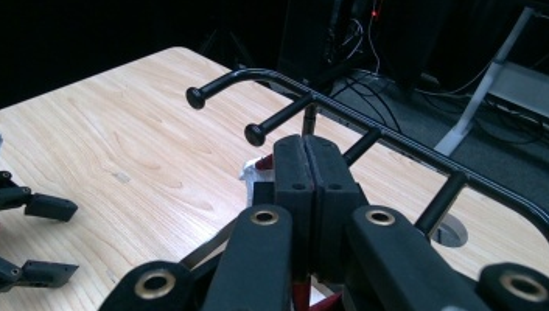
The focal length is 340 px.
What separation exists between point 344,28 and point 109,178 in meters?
1.603

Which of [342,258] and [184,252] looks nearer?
[342,258]

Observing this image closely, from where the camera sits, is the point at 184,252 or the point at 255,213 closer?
the point at 255,213

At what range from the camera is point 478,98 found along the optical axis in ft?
4.597

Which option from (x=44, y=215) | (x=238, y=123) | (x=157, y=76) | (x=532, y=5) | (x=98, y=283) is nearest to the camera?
(x=98, y=283)

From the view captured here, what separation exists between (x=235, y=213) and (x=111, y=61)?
3.585ft

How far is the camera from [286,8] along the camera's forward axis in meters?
1.510

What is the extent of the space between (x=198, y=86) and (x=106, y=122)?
15.2 cm

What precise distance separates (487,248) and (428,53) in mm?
1196

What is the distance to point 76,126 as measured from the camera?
0.453 meters

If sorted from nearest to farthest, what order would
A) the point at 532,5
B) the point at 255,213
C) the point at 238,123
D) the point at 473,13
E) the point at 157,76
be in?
the point at 255,213 → the point at 238,123 → the point at 157,76 → the point at 532,5 → the point at 473,13

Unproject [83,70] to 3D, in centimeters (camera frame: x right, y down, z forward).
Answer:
(-65.3, -29.0, 114.7)

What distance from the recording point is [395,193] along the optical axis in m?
0.404

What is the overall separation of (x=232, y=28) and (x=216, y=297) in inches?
62.99

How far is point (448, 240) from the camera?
36.4 cm

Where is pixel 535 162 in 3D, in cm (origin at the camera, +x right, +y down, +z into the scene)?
(115.2, 3.1, 147.6)

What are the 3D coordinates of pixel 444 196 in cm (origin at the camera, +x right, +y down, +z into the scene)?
(7.3, 1.8, 14.5)

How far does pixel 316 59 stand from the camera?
1.582m

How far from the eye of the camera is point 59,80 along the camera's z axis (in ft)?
3.598

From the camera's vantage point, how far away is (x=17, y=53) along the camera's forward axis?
965 millimetres

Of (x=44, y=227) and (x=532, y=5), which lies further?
(x=532, y=5)

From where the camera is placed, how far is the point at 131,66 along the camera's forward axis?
582 mm

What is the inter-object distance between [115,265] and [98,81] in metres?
0.341
